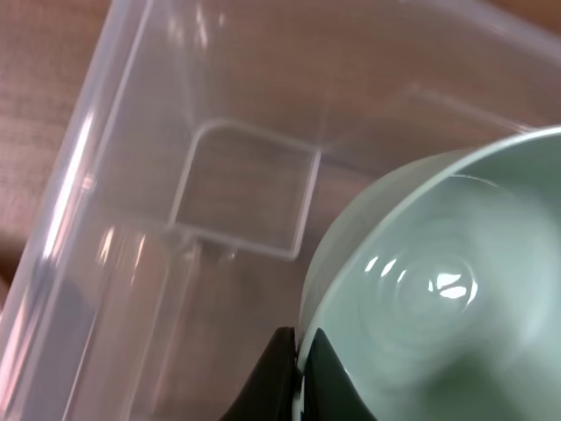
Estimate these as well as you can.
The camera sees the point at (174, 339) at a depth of 21.4 centimetres.
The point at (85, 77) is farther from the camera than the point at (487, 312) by 8.4 centimetres.
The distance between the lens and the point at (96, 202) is 21.5 centimetres.
